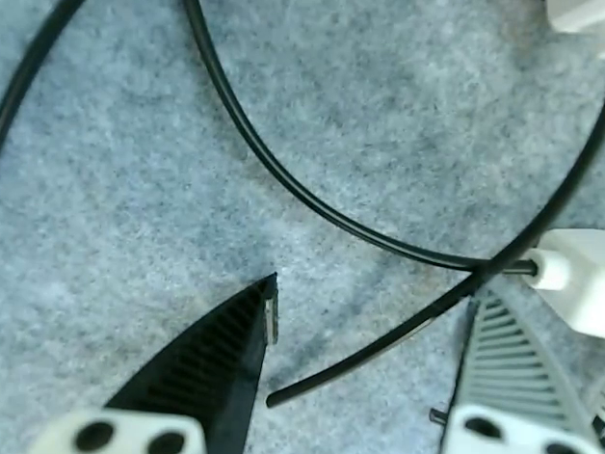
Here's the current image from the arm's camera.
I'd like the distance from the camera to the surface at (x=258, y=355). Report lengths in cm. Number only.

10.6

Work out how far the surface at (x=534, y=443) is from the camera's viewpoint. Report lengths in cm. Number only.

6.9

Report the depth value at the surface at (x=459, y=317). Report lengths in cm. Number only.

13.3

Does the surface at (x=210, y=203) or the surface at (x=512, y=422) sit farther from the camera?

surface at (x=210, y=203)

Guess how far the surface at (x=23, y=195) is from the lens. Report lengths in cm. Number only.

11.2

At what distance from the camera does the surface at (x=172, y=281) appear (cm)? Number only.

12.3

